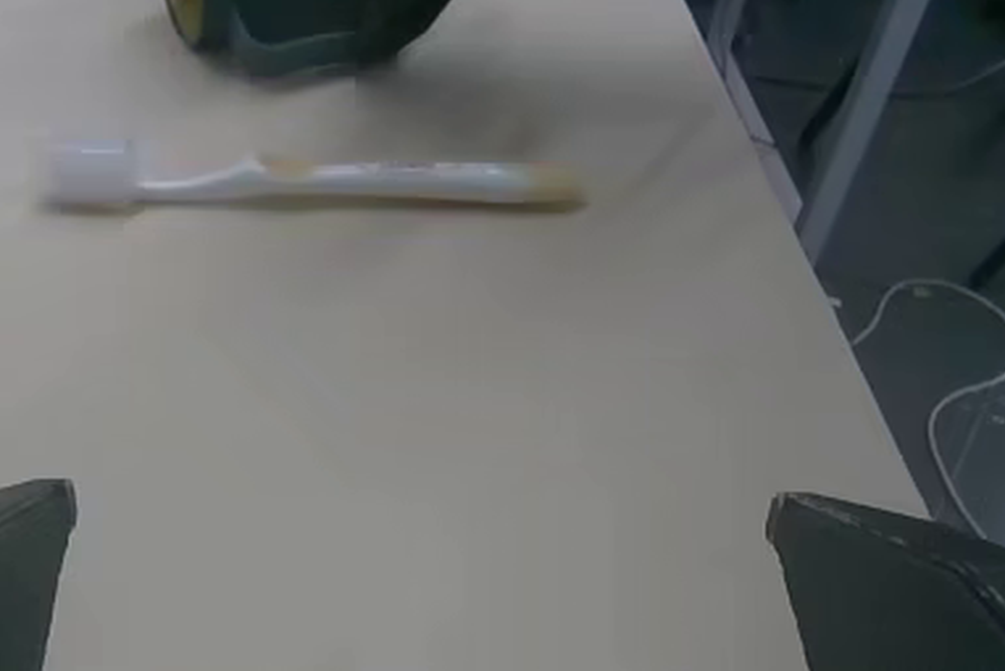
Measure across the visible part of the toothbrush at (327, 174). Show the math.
True size ≈ 18.0 cm
Opposite edges: (51, 174), (572, 174)
Apparent size = 572 − 51 = 521 px
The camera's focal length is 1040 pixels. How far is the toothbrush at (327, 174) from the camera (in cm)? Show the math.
Distance = focal length × true size / apparent size = 1040 × 18.0 / 521 = 35.9 cm
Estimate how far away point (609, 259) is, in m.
0.339
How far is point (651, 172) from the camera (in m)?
0.374
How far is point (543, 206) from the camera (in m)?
0.359
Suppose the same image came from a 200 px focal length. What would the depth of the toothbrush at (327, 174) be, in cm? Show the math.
Distance = focal length × true size / apparent size = 200 × 18.0 / 521 = 6.9 cm
